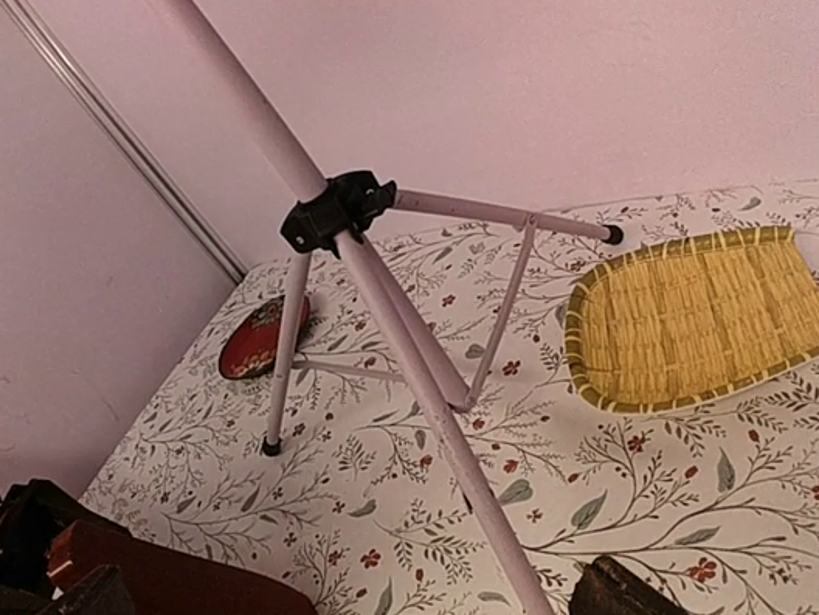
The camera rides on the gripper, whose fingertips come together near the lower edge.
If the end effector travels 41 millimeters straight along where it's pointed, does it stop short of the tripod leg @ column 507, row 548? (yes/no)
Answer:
yes
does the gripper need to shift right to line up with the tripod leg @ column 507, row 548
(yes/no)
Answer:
yes
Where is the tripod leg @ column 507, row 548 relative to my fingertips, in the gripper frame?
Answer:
76 millimeters to the right / 107 millimeters down / 101 millimeters forward
